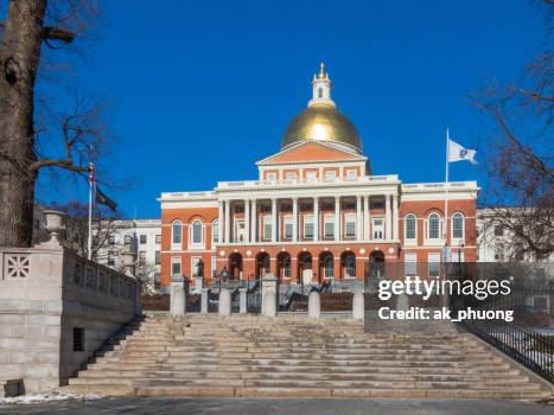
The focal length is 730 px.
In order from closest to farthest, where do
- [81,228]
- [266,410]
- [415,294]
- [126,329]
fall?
1. [266,410]
2. [126,329]
3. [415,294]
4. [81,228]

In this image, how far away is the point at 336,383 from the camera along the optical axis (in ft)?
58.2

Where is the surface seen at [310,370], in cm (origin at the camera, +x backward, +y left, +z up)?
(-1864, -86, -419)

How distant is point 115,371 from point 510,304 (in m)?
12.5

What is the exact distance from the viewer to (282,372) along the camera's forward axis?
18523 millimetres

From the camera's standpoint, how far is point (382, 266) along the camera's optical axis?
217 ft

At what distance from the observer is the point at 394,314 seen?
995 inches

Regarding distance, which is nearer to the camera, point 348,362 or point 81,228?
point 348,362

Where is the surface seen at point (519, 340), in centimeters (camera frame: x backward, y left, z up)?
(-1953, -657, -362)

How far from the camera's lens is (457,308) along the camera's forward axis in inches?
983

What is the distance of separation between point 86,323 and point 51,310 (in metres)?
1.99

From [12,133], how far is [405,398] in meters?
11.7

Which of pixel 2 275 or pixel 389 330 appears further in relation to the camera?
pixel 389 330

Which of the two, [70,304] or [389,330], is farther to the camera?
[389,330]

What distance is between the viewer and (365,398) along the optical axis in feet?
54.3

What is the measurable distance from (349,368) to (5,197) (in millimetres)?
9801

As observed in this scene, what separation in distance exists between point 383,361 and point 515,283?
23.7 ft

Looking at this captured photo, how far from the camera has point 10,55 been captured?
62.1 feet

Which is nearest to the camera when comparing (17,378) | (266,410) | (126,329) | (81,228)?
(266,410)

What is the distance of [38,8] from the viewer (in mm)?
19241

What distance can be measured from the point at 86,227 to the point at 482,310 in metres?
45.4

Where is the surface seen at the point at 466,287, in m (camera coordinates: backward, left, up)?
(-26.03, -6.85, -2.89)

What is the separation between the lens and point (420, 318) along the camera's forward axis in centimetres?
2441
